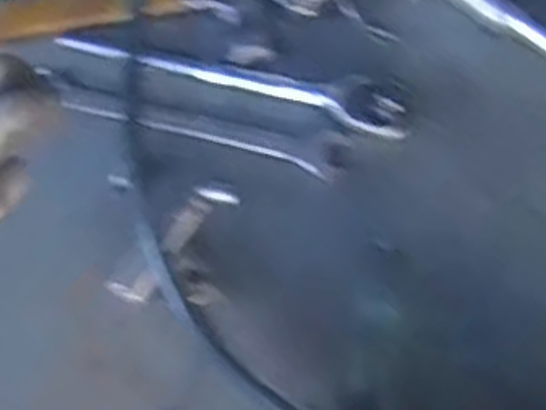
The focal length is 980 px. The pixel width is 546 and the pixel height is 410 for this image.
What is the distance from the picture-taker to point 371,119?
0.67 metres

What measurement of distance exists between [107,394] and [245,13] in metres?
0.28

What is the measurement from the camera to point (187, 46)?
0.67m

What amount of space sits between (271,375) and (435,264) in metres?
0.12

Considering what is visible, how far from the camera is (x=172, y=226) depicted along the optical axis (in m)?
0.63

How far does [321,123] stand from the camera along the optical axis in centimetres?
67.3

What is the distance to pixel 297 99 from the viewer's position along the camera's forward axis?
66.9 cm

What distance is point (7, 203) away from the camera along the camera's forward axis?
527 millimetres

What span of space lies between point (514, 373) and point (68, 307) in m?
0.28

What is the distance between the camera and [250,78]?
2.196 ft

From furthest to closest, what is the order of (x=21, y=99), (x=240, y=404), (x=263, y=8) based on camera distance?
(x=263, y=8) > (x=240, y=404) > (x=21, y=99)

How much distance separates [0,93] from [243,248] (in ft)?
0.66

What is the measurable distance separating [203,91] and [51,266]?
154 millimetres

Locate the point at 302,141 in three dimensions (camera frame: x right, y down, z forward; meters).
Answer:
(0.020, -0.043, 0.666)

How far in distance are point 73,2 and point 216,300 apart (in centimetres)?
22.8

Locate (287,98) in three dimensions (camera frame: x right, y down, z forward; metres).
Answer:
(0.010, -0.073, 0.669)

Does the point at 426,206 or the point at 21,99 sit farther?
the point at 426,206

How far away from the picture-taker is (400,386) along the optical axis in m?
0.61

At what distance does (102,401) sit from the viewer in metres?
0.61

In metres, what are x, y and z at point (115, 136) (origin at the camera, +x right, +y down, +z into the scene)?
(-0.103, -0.045, 0.638)

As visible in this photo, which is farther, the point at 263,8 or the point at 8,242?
the point at 263,8

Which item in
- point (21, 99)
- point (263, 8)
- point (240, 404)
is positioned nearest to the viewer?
point (21, 99)

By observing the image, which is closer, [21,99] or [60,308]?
[21,99]
